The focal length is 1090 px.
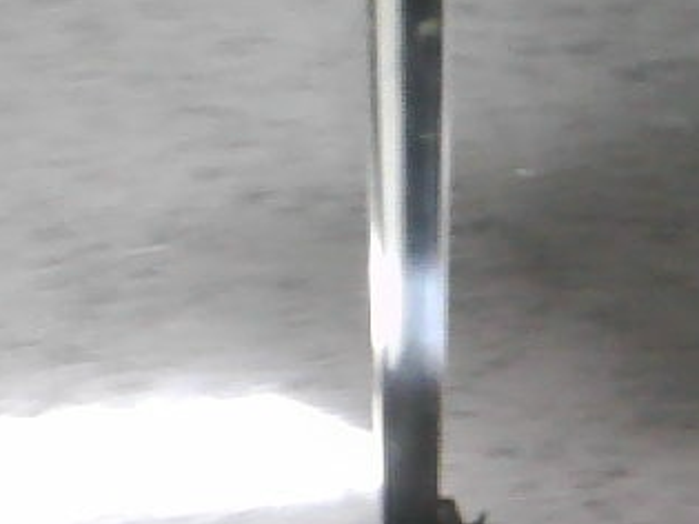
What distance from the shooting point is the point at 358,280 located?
20.1 centimetres

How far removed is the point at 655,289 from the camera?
0.196m

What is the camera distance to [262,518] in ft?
0.678

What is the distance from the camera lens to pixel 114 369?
0.679 ft

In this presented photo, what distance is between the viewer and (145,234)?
0.670ft

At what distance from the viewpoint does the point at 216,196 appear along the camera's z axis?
0.664ft

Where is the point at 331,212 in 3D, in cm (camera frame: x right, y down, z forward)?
(-0.3, -0.9, 20.1)

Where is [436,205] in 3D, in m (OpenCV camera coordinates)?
(0.009, -0.006, 0.109)

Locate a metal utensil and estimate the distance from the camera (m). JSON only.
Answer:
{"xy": [407, 145], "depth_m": 0.103}

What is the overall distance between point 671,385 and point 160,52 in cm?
11.0

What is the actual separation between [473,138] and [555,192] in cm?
1.8

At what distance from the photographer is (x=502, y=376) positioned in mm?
200

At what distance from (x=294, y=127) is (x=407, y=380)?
0.095m

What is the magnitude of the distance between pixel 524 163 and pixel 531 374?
0.039 m

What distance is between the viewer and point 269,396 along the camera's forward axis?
0.671 feet
